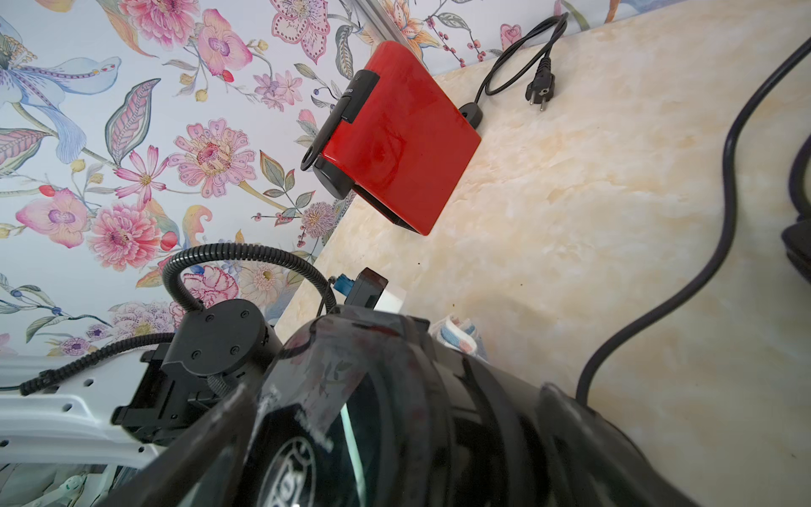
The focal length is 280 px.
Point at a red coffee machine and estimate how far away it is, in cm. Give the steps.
Pixel: (395, 140)
Endpoints: (337, 101), (460, 177)
Size in pixels = sqrt((460 - 337)^2 + (177 - 101)^2) = 145 px
Physical size: about 21.1 cm
Distance = focal length * physical size / size in pixels = 280 * 21.1 / 145 = 40.7 cm
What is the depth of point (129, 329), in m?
0.598
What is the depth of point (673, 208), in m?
0.243
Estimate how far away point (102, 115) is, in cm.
50.0
